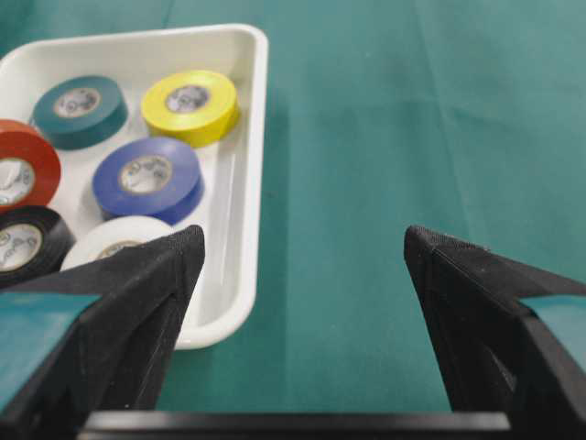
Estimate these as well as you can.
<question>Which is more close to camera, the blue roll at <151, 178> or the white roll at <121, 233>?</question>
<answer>The white roll.</answer>
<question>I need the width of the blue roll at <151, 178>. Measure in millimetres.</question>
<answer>Around 76 millimetres.</answer>
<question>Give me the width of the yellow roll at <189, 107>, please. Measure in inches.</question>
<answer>Around 2.8 inches.</answer>
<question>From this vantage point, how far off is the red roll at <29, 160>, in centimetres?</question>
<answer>Around 38.4 centimetres.</answer>
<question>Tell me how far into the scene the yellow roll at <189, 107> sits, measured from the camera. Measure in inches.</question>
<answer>Around 17.5 inches.</answer>
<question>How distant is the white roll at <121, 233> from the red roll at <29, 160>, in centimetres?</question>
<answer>Around 8.3 centimetres.</answer>
